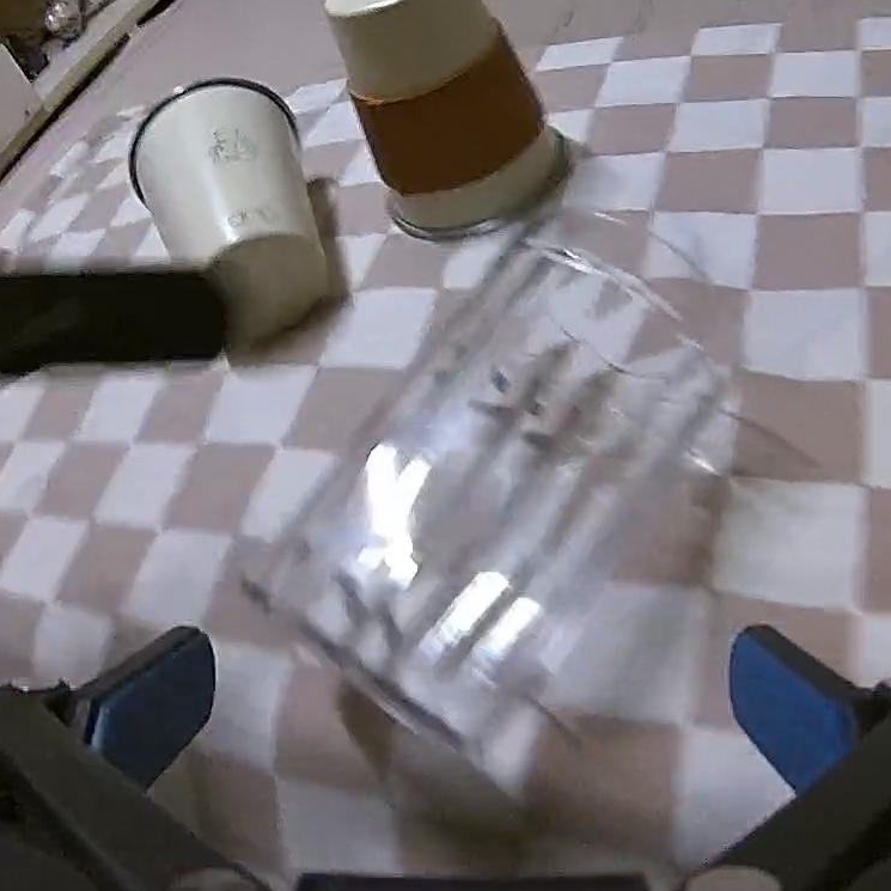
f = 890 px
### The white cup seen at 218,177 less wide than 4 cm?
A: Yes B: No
B: No

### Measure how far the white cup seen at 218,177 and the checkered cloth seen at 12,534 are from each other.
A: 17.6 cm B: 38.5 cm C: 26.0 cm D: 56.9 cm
A: 17.6 cm

